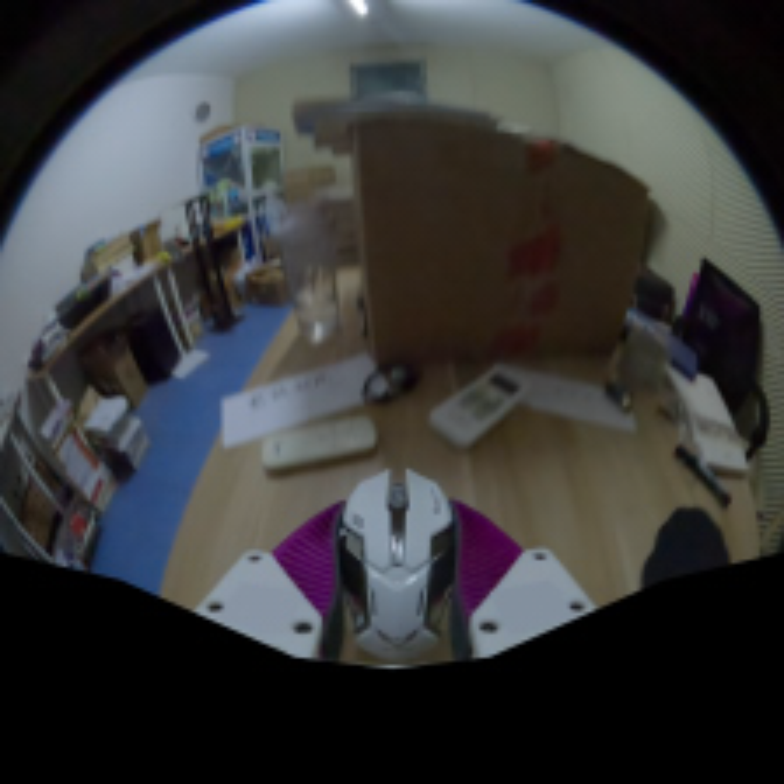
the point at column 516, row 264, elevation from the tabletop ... 14.5 cm.
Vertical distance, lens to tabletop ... 24.5 cm.
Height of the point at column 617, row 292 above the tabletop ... 11.8 cm.
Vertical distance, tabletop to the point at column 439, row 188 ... 23.2 cm.
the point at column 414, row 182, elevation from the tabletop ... 23.9 cm.
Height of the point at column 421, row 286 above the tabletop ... 11.7 cm.
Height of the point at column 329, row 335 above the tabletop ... 0.0 cm.
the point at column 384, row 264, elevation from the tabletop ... 14.5 cm.
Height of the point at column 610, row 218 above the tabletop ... 23.0 cm.
